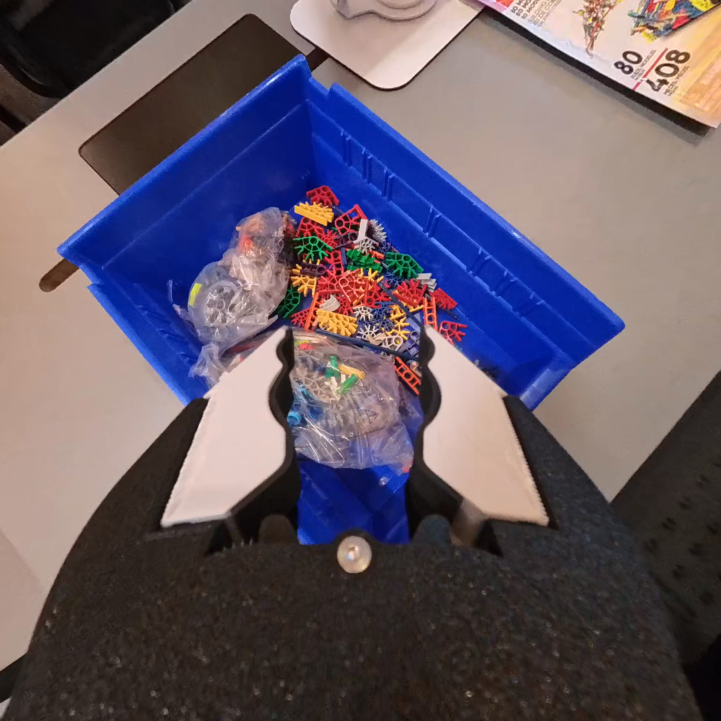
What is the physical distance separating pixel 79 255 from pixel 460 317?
289mm

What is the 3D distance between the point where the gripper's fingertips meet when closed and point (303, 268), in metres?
0.156

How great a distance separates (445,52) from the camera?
0.333 m

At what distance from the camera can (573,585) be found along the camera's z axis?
51 mm

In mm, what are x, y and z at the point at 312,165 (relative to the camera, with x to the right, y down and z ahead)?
(-45, -182, 283)

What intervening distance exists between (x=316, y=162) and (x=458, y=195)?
0.157m

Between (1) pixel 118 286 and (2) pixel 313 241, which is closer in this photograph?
(1) pixel 118 286

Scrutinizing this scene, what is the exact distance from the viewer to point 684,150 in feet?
0.994

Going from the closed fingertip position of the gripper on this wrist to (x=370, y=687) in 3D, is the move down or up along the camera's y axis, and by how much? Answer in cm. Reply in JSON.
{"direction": "down", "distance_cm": 5.7}

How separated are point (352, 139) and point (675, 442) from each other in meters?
0.354

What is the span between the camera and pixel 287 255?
27.3cm

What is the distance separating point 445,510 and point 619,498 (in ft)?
0.898

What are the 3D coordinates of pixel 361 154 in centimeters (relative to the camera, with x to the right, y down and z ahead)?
(0.0, -15.9, 23.3)

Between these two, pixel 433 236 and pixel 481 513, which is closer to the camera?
pixel 481 513

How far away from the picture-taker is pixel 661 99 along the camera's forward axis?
0.982ft

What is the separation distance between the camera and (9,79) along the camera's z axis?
153.0 cm

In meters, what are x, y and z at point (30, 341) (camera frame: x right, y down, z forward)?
(-0.316, -0.018, 0.289)

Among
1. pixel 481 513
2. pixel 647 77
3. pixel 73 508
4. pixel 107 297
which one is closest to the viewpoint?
pixel 481 513

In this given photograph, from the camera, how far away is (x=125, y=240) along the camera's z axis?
0.213 meters

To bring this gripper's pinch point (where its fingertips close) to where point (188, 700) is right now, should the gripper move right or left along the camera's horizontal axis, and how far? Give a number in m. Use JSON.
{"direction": "left", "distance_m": 0.021}

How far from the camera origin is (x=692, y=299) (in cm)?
27.8

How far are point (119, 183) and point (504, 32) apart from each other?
449 millimetres

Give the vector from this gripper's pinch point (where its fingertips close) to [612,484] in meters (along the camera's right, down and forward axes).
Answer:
(0.211, 0.120, 0.101)

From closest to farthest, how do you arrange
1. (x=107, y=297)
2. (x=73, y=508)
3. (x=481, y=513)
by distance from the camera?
(x=481, y=513) < (x=107, y=297) < (x=73, y=508)

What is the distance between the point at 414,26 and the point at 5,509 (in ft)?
2.052

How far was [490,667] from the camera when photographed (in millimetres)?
40

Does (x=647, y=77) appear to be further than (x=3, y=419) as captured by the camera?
Yes
